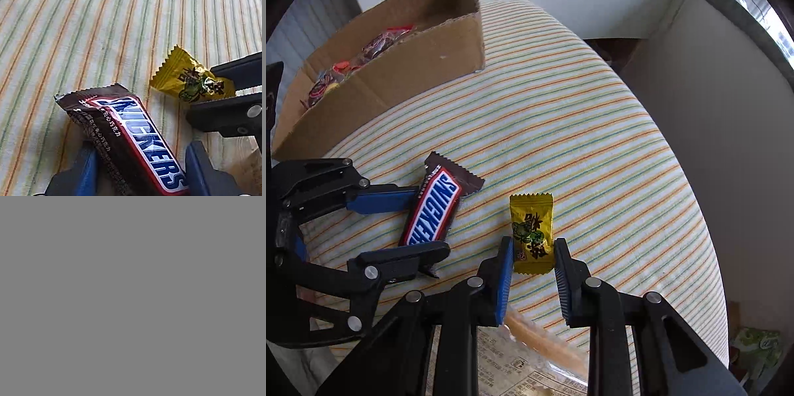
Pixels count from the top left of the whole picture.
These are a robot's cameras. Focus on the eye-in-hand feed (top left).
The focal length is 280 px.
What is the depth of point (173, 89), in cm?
15.5
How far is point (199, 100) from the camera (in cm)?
15.5
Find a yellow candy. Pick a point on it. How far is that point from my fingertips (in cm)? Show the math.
Where the fingertips would meet: pixel (142, 150), depth ≈ 13.1 cm
Yellow candy: pixel (185, 79), depth ≈ 15.4 cm
Forward = object depth − fingertip depth = 15.4 − 13.1 = 2.3 cm
Right of the fingertips ≈ 2.4 cm
Down from the fingertips ≈ -3.4 cm
Total distance = √(forward² + right² + down²) = √(2.3² + 2.4² + (-3.4)²) = 4.8 cm
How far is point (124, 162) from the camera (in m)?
0.11
